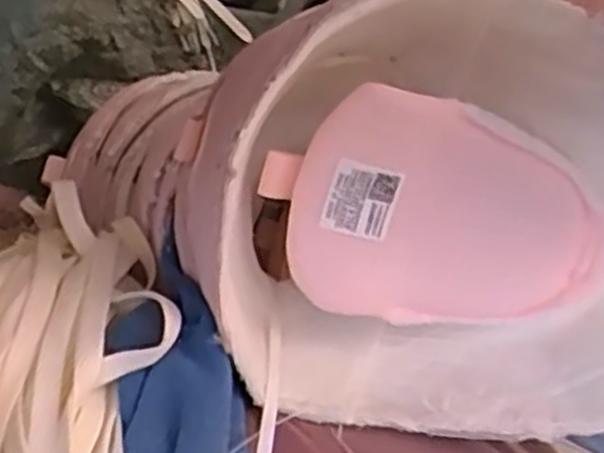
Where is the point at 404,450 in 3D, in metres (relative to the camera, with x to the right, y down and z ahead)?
(0.033, 0.073, 0.272)

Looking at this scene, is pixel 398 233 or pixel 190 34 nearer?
pixel 398 233

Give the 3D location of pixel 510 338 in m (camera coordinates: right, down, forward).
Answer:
(0.075, 0.040, 0.296)

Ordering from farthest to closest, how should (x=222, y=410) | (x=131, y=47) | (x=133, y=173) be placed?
1. (x=131, y=47)
2. (x=133, y=173)
3. (x=222, y=410)

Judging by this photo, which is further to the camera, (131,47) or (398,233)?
(131,47)

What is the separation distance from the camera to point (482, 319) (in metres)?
0.295

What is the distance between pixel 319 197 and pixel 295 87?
0.197 feet

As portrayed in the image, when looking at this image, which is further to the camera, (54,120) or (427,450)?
(54,120)

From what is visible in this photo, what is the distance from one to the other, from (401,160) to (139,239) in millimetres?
112

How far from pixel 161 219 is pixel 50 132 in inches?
14.86

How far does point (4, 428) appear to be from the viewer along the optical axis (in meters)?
0.246

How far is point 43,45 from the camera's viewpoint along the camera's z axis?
1.917 feet

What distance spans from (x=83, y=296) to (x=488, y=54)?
16.5 cm

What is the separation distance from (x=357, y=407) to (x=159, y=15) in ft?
1.435

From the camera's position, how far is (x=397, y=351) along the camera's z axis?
0.998ft

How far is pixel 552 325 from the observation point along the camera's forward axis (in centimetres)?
29.3

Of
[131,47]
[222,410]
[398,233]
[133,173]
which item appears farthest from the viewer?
[131,47]

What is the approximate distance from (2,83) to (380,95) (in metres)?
0.410

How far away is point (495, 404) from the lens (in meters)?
0.274

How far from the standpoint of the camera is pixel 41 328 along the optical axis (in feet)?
0.862

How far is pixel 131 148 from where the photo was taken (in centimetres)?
37.8

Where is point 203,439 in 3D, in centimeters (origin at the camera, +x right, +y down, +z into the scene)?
(-2.9, 6.3, 24.9)

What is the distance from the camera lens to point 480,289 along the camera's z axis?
0.953 ft
